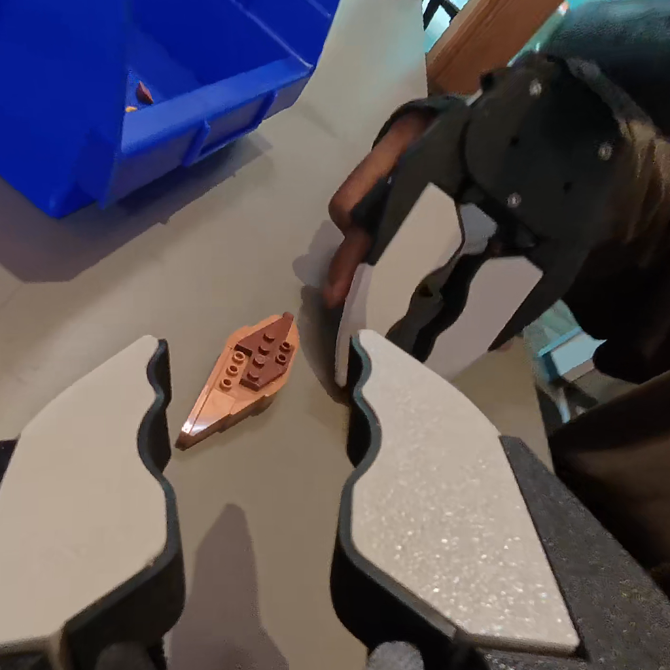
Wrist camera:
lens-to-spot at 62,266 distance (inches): 8
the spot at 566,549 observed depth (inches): 3
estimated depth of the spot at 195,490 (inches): 7
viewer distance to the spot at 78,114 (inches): 7
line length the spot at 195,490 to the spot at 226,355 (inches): 2
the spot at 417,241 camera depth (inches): 9
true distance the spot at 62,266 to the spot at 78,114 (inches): 2
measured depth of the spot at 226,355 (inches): 8
